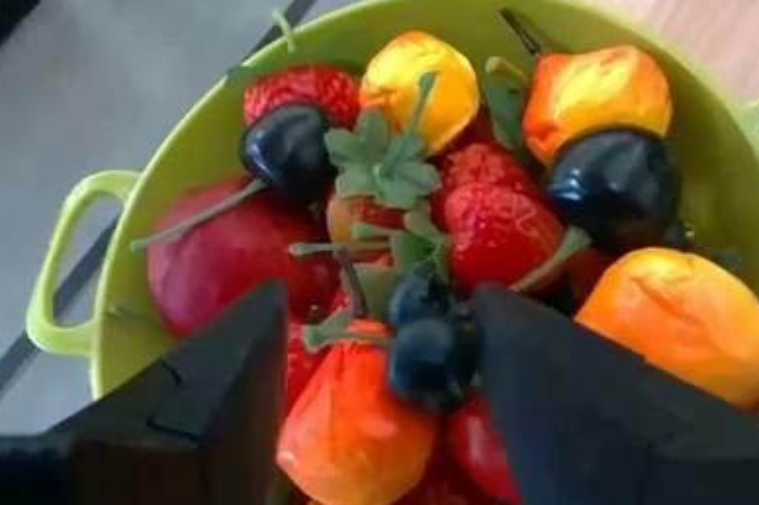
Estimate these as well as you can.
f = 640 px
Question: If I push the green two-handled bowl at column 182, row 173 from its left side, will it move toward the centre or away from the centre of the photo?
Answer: toward the centre

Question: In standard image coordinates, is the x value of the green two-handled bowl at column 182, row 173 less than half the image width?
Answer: yes

